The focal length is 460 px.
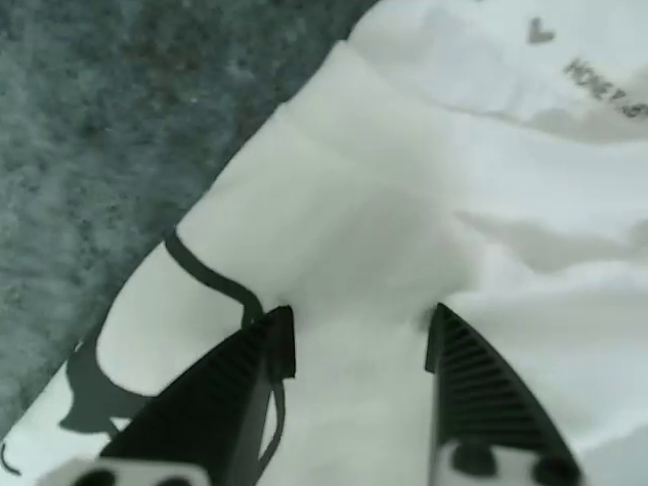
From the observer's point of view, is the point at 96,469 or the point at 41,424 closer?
the point at 96,469

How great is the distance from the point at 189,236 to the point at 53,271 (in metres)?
0.052

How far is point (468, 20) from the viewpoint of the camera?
0.084 m

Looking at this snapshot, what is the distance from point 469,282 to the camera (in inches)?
4.56

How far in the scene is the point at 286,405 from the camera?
0.444ft

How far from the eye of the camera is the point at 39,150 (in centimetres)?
12.0

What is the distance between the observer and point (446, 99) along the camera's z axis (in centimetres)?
9.3

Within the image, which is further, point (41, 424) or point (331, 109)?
point (41, 424)

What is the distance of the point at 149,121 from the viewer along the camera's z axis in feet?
0.383

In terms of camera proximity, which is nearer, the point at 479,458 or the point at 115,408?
the point at 479,458

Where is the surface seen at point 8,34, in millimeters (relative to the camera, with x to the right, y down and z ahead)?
(-77, -51, 111)

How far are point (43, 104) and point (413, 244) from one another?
0.099 m

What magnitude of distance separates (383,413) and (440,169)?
7.5cm

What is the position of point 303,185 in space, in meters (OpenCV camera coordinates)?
(-0.005, -0.013, 0.104)

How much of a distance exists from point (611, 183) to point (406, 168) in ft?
0.142

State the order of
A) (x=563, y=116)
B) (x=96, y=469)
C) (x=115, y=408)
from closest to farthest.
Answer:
1. (x=96, y=469)
2. (x=563, y=116)
3. (x=115, y=408)

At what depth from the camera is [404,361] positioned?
0.128m

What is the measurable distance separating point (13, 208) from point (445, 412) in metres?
0.121

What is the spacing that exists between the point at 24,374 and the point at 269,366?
8.4cm

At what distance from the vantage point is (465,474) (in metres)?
0.071

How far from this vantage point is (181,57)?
112mm

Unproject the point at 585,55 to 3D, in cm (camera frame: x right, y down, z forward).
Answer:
(4.9, -3.5, 8.7)

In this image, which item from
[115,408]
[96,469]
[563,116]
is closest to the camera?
[96,469]
